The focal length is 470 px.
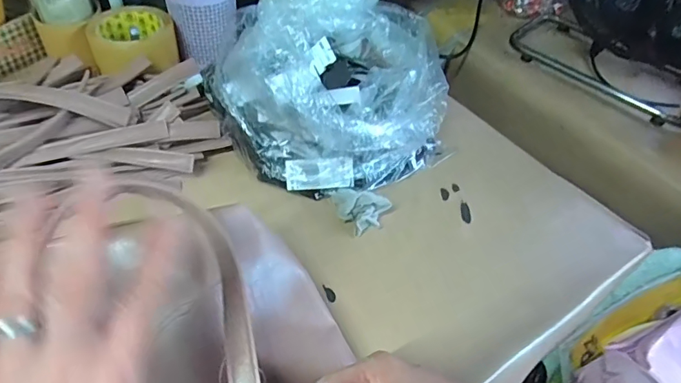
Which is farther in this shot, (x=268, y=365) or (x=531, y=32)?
(x=531, y=32)

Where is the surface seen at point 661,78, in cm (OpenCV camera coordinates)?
(50.9, -17.9, 77.3)

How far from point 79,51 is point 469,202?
0.502 m

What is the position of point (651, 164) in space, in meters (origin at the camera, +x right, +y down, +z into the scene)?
(0.410, -0.036, 0.643)

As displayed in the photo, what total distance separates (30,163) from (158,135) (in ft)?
0.406

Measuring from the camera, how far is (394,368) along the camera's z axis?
310mm

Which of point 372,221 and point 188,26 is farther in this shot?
point 188,26

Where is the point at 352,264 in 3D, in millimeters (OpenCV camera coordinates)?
(12, 71, 460)

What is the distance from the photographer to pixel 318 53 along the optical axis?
1.796ft

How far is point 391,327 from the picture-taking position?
426mm

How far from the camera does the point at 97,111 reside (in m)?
0.476

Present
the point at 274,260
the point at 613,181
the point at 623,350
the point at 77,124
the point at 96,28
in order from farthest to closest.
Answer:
the point at 613,181 > the point at 96,28 > the point at 77,124 > the point at 623,350 > the point at 274,260

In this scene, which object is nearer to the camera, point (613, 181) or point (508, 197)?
point (508, 197)

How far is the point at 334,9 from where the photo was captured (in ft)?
1.798

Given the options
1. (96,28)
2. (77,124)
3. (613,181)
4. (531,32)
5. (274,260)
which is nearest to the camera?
(274,260)

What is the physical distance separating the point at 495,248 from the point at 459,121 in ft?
0.635

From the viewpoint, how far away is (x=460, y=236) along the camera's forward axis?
0.490 meters

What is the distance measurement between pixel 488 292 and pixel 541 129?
375 millimetres

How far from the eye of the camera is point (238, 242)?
361mm

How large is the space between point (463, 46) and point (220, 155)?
0.483m

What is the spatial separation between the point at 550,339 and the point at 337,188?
0.800 feet

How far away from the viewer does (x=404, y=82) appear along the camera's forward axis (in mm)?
524

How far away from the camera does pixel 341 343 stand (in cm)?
37.1
